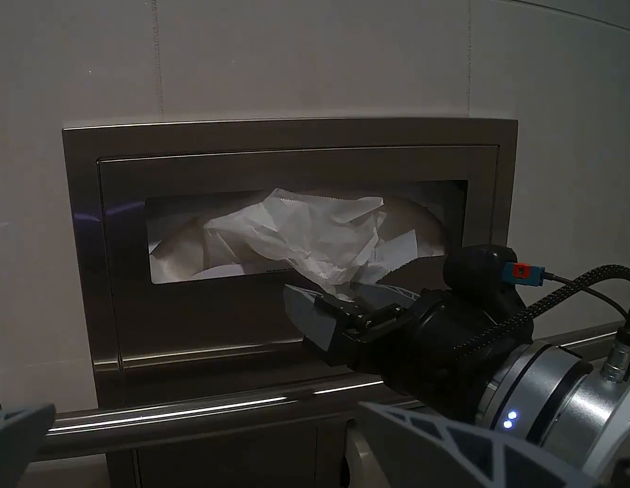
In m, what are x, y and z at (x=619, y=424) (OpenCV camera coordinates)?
(0.156, 0.087, 0.226)

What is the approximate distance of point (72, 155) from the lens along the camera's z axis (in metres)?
0.334

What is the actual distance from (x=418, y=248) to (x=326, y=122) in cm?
17.4

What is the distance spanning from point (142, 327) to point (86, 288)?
0.062 meters

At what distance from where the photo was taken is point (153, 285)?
38.3 cm

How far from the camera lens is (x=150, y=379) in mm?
400

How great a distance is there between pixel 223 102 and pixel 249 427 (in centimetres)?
27.9

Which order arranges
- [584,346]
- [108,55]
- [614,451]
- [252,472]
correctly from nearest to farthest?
1. [614,451]
2. [108,55]
3. [252,472]
4. [584,346]

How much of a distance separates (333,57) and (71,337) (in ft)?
1.117

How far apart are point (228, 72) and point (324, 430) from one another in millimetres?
365

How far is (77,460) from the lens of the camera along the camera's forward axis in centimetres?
38.5

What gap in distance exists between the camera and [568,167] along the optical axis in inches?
21.68

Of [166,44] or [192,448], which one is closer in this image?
[166,44]

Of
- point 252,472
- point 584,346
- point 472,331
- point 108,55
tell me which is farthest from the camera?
point 584,346

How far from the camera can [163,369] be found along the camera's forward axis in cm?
40.3

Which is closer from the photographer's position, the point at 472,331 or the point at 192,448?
the point at 472,331

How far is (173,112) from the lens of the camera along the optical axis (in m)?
0.367

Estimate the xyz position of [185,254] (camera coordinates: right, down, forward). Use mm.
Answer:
(-114, 8, 407)

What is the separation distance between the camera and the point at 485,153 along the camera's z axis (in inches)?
19.25

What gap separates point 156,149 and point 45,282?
149 millimetres

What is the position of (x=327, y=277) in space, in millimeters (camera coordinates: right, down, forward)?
(14, 30, 432)

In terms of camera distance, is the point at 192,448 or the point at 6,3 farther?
the point at 192,448

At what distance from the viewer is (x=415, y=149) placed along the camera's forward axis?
456 mm
